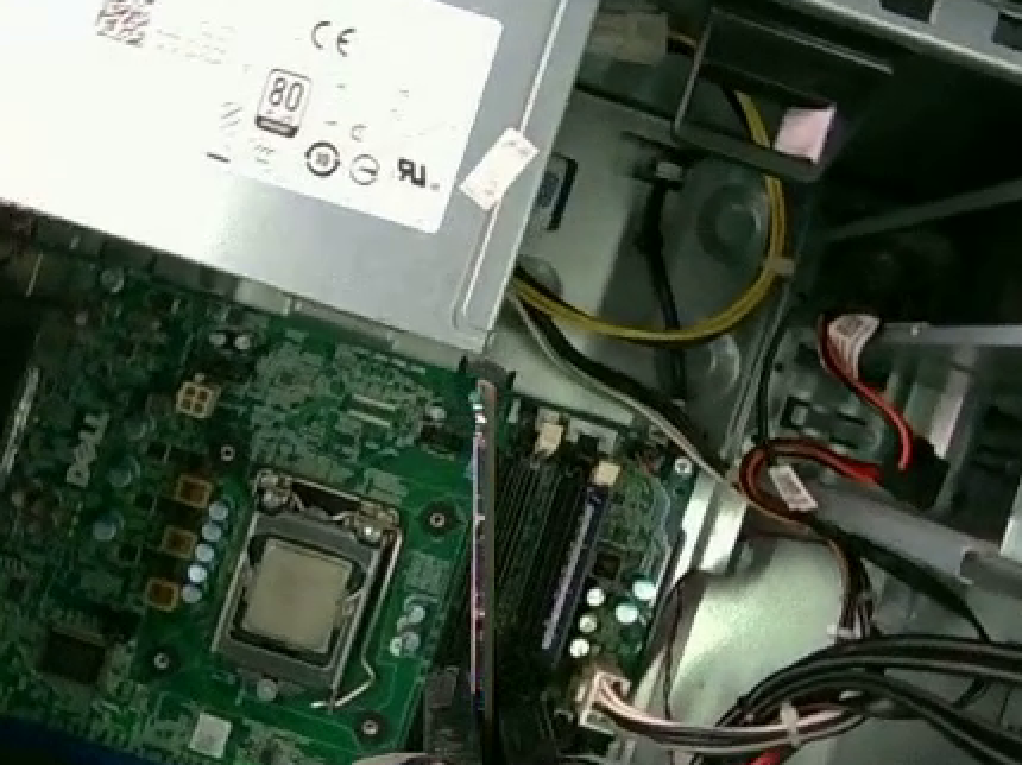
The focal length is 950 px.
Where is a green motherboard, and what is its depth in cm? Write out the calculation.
Pixel: (215, 568)
Edges: (3, 485), (441, 628)
Span in pixels = sqrt((441 - 3)^2 + (628 - 485)^2) = 461 px
Actual span: about 15.8 cm
Distance = focal length * actual span / span in pixels = 950 * 15.8 / 461 = 32.6 cm
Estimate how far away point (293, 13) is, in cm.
17.9
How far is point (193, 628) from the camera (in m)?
0.32
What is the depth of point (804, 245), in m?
0.33
